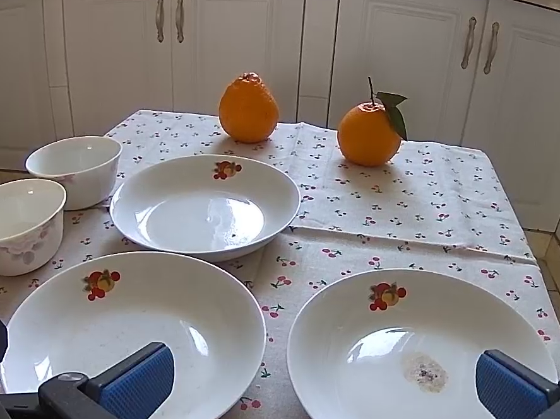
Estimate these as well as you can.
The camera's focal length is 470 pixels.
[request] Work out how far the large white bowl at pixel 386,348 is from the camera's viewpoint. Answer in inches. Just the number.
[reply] 13.0
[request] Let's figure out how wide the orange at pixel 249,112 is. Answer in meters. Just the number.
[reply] 0.081
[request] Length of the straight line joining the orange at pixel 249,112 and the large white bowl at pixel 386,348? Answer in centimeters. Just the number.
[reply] 39.0
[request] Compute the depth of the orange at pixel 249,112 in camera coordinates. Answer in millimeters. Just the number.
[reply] 595
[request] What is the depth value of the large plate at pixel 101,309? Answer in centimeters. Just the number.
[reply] 32.8
